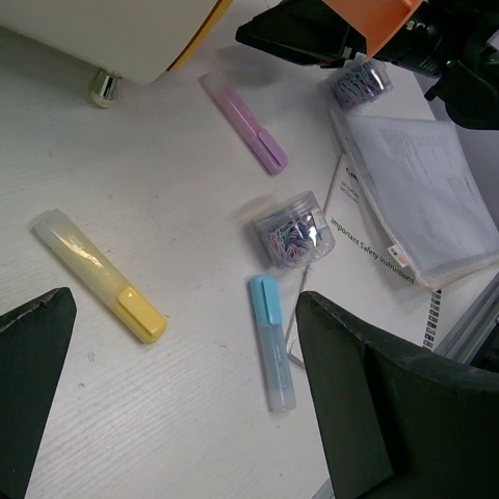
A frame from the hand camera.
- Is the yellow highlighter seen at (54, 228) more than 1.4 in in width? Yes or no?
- no
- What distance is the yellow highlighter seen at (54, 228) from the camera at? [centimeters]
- around 28.2 cm
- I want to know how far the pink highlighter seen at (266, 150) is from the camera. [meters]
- around 0.405 m
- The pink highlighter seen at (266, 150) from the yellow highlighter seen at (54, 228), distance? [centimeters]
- around 22.4 cm
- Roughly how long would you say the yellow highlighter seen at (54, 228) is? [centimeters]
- around 11.8 cm
